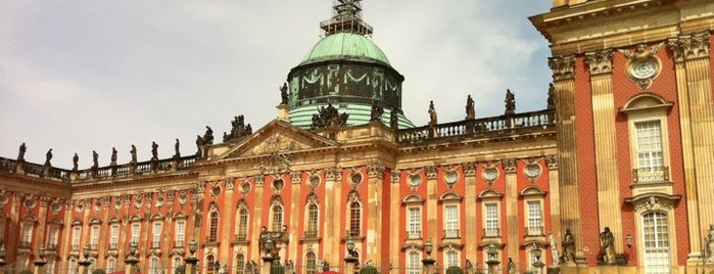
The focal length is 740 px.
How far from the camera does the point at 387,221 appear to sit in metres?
41.4

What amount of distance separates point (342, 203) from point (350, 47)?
557 inches

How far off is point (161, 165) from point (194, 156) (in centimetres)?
313

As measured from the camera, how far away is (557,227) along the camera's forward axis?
36.4 metres

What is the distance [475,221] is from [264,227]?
41.4ft

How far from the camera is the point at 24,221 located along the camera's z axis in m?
53.3

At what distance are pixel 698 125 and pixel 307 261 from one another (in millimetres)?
23683

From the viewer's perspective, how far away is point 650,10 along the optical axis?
25.8 m

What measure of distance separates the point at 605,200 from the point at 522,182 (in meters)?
13.1

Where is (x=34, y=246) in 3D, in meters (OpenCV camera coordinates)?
(-23.36, 7.95, 53.88)

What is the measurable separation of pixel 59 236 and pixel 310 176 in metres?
23.8

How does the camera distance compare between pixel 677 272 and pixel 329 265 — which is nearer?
pixel 677 272

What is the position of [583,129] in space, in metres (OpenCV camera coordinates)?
(8.07, -0.27, 26.48)

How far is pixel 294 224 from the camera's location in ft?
141

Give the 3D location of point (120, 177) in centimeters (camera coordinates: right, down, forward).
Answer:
(-1737, 296, 5456)

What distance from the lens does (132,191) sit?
177 ft

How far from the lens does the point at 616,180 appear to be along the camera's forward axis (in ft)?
83.7

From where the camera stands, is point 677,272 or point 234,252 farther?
point 234,252

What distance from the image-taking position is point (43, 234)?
54438 mm

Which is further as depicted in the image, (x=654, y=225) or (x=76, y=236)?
(x=76, y=236)

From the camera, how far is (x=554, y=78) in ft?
89.8

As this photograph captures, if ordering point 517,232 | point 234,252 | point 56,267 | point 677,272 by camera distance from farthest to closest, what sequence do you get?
point 56,267
point 234,252
point 517,232
point 677,272

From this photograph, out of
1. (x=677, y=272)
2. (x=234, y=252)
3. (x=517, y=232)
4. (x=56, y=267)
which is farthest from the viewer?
(x=56, y=267)
